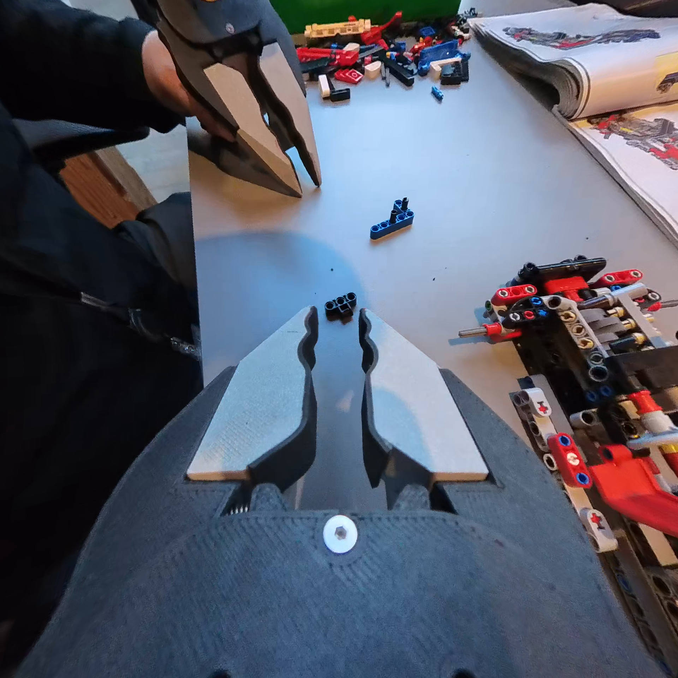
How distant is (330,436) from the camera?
16.0 centimetres

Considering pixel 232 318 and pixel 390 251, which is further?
pixel 390 251

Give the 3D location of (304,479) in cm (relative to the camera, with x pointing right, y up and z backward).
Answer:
(-1.8, -7.4, -15.1)

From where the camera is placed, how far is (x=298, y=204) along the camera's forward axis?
0.823 feet

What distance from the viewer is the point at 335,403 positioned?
16.9 cm

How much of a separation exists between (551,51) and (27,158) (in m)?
0.499

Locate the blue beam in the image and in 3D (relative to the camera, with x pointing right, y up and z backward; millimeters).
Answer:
(392, 220), at (42, 93, -222)

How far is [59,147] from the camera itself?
1.125ft

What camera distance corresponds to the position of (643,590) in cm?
11.5

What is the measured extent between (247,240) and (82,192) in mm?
930

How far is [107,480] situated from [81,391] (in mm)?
87

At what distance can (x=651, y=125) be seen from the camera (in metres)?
0.267

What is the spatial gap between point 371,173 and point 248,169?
11.9 centimetres

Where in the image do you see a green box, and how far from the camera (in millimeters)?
(367, 9), 402 millimeters

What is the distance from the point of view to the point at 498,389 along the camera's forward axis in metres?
0.168

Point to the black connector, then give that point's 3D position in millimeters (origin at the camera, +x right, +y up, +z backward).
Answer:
(341, 302), at (2, 25, -197)

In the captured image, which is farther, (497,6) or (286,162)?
(497,6)

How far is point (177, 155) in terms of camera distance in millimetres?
1538

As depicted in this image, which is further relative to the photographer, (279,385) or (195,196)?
(195,196)

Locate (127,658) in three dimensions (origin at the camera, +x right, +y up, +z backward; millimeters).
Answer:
(-28, -42, -37)
